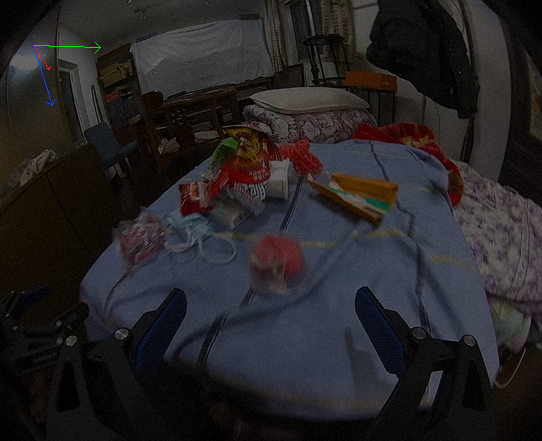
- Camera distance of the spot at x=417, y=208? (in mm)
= 226
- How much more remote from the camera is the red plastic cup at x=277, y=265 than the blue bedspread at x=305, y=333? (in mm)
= 24
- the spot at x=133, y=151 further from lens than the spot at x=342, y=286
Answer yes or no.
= Yes
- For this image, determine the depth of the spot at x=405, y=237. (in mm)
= 170
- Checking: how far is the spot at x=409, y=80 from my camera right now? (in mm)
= 557
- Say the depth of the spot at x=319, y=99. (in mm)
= 999
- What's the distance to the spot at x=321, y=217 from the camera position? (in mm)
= 240
